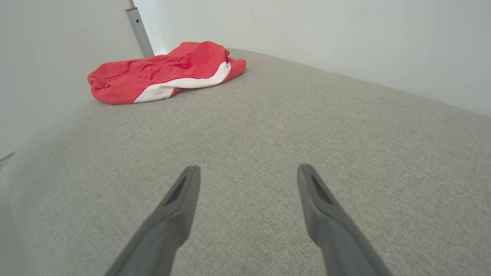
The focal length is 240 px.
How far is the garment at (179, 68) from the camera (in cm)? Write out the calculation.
Physical size ≈ 25.7 cm
Opposite edges: (91, 92), (228, 56)
Size in the image = √((228 − 91)² + (92 − 56)²) = 142 px
Distance = focal length × physical size / size in the image = 240 × 25.7 / 142 = 43.4 cm
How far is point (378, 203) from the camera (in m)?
0.20
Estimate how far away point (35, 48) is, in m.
0.77
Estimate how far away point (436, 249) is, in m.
0.17
